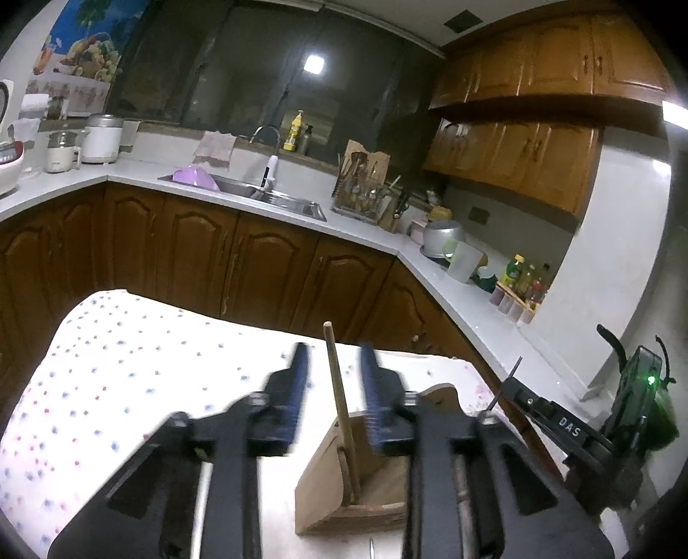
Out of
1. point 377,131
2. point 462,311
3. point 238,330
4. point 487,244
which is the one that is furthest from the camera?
point 377,131

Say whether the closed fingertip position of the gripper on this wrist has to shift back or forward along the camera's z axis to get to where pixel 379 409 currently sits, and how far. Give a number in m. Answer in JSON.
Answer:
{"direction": "back", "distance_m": 0.055}

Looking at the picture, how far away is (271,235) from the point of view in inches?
42.39

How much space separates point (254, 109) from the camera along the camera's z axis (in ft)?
4.591

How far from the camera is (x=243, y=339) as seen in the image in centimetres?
39.2

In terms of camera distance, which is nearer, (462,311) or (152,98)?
(462,311)

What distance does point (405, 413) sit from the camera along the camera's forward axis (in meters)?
0.073

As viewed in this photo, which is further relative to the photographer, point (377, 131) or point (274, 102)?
point (377, 131)

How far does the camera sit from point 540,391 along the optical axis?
455mm

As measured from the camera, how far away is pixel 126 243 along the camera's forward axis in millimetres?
971

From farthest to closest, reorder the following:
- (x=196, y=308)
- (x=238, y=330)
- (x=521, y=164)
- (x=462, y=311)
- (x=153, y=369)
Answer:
(x=196, y=308) → (x=521, y=164) → (x=462, y=311) → (x=238, y=330) → (x=153, y=369)

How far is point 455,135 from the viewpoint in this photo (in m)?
1.316

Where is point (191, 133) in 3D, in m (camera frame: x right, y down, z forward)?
(-0.851, -0.910, 1.268)

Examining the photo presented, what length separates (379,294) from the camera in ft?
4.182

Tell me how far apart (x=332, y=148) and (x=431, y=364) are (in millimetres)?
1510

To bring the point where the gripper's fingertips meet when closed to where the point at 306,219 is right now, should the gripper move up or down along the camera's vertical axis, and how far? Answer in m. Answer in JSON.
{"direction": "up", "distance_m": 0.295}

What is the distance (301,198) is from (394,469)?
1.513 m

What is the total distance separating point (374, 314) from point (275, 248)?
0.561 m

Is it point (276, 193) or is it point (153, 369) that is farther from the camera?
point (276, 193)

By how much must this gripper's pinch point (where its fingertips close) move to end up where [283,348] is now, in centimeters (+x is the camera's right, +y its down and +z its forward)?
(-7.5, 6.9, 27.4)

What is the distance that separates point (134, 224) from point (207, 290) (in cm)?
48.1

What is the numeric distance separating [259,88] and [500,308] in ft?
6.019

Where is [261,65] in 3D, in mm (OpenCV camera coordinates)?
(-459, -1435, 1268)

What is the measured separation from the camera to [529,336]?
2.379 feet

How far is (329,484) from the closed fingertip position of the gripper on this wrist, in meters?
0.105

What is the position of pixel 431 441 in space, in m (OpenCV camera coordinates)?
(0.027, 0.043, 0.059)

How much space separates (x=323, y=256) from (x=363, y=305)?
32.6 centimetres
